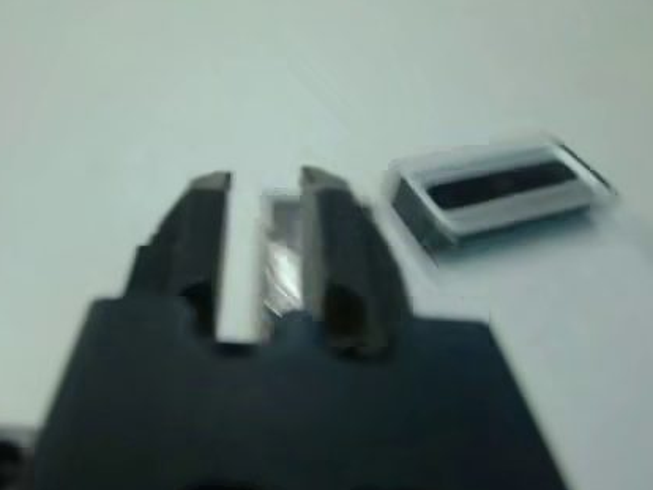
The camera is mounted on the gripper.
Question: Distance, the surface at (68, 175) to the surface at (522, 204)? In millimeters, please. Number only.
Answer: 251

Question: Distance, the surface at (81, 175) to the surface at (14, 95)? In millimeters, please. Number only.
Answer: 107

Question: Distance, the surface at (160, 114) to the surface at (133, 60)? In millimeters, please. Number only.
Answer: 78

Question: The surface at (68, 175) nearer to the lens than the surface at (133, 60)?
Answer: Yep

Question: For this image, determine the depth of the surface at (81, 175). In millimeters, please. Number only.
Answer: 255

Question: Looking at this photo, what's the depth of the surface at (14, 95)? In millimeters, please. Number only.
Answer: 297

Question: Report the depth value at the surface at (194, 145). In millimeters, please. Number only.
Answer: 284

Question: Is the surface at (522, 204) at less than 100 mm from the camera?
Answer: Nope

